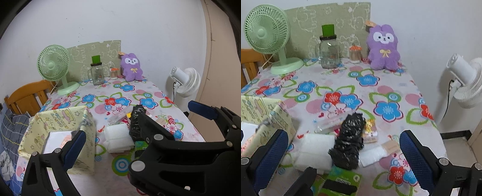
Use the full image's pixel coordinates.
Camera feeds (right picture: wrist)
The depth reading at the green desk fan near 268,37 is 42.5 cm.
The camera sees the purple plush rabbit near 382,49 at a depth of 56.2 cm.
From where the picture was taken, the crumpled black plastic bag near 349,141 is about 24.7 cm away.
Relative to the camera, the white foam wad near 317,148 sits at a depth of 25.0 cm.
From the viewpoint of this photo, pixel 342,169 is 21.7 cm away.
